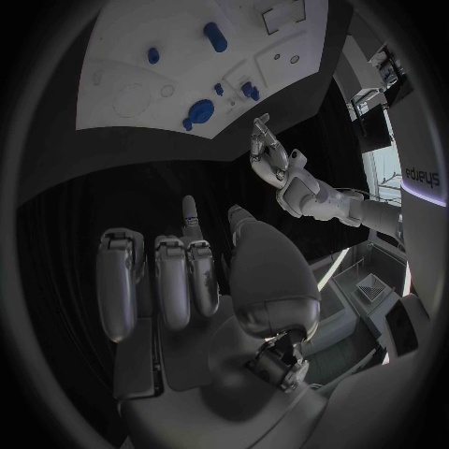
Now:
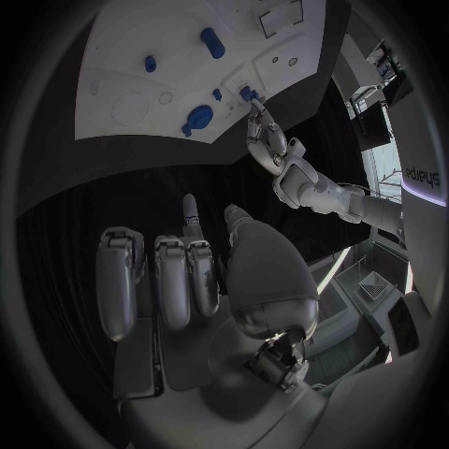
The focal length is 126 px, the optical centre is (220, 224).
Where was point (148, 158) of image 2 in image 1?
[148, 151]
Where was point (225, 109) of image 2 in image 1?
[227, 105]
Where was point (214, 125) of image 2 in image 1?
[215, 120]
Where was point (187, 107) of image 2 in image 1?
[188, 100]
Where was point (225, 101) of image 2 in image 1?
[227, 96]
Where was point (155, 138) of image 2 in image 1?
[156, 132]
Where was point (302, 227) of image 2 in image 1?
[301, 227]
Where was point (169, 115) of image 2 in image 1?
[171, 108]
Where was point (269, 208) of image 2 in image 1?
[269, 206]
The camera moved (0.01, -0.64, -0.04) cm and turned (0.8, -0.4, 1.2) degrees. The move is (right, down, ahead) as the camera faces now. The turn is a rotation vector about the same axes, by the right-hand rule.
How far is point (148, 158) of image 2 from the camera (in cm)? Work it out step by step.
In image 1: (148, 151)
Lens distortion: too large to triangulate
Depth: about 30.5 cm
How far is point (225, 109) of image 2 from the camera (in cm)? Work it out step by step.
In image 1: (227, 105)
Lens distortion: too large to triangulate
Depth: about 27.6 cm
